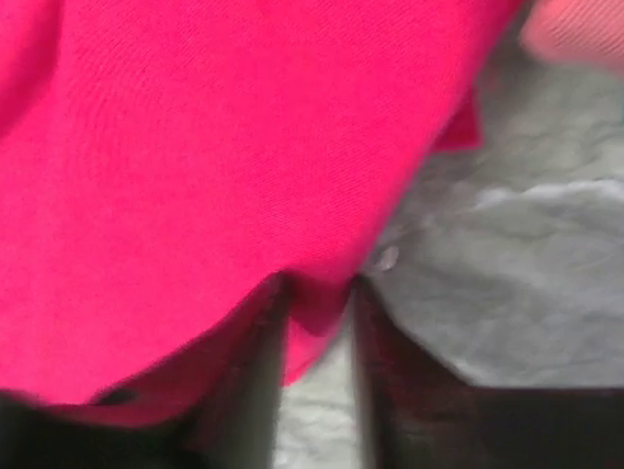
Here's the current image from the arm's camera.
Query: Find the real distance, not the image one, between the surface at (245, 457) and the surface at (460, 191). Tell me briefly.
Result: The Euclidean distance from the surface at (245, 457) to the surface at (460, 191) measures 3.3 inches.
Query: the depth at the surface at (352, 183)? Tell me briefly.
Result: Seen from the camera, the surface at (352, 183) lies at a depth of 5.4 inches.
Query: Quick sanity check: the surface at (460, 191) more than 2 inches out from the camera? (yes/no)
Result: yes
